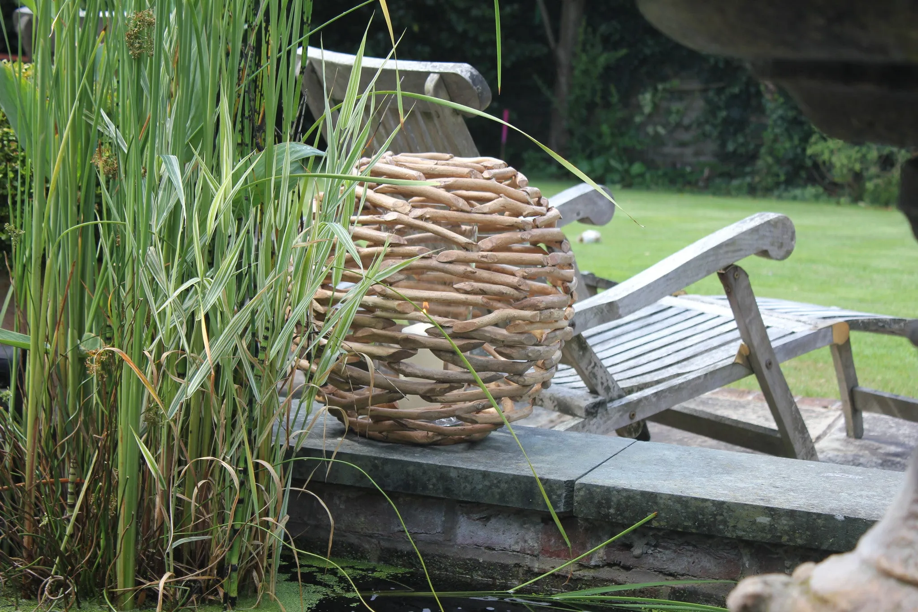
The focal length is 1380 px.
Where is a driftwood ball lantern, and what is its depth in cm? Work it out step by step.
Pixel: (460, 291)
Edges: (416, 442), (487, 159)
Apparent size = √((487 − 416)² + (442 − 159)²) = 292 px
Physical size ≈ 42.0 cm
Distance from the camera = focal length × physical size / apparent size = 1380 × 42.0 / 292 = 198.5 cm
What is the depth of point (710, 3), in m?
1.129
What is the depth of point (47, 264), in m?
1.757
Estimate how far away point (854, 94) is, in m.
1.169
